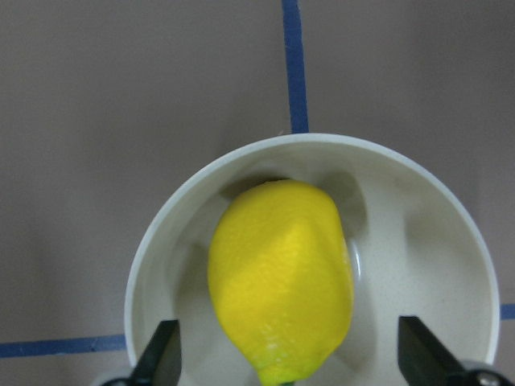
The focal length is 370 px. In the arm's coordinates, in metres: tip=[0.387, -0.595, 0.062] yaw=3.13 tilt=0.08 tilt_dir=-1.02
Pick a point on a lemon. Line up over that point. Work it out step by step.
Lemon: pixel (279, 273)
Where the gripper would land: (286, 326)
Gap right in the picture ~ -0.002 m
Gap up in the picture ~ 0.023 m
Picture right, in the arm's axes = (cos(yaw), sin(yaw)) = (cos(3.13), sin(3.13)) = (-1.000, 0.012)
Picture up, in the arm's axes = (-sin(yaw), cos(yaw)) = (-0.012, -1.000)
Move = gap right * picture right + gap up * picture up = -0.002 * (-1.000, 0.012) + 0.023 * (-0.012, -1.000) = (0.002, -0.023) m
Goal = tip + move = (0.387, -0.595) + (0.002, -0.023) = (0.389, -0.618) m
Distance to move = sqrt(0.002**2 + (-0.023)**2) = 0.023 m
Lined up already (within 0.02 m)? 0.023 >= 0.02, so no
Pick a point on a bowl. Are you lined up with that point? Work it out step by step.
Bowl: pixel (419, 252)
Where the gripper would land: (286, 326)
Gap right in the picture ~ 0.072 m
Gap up in the picture ~ 0.023 m
Picture right, in the arm's axes = (cos(yaw), sin(yaw)) = (cos(3.13), sin(3.13)) = (-1.000, 0.012)
Picture up, in the arm's axes = (-sin(yaw), cos(yaw)) = (-0.012, -1.000)
Move = gap right * picture right + gap up * picture up = 0.072 * (-1.000, 0.012) + 0.023 * (-0.012, -1.000) = (-0.072, -0.022) m
Goal = tip + move = (0.387, -0.595) + (-0.072, -0.022) = (0.315, -0.617) m
Distance to move = sqrt((-0.072)**2 + (-0.022)**2) = 0.075 m
Lined up (within 0.02 m)? 0.075 >= 0.02, so no
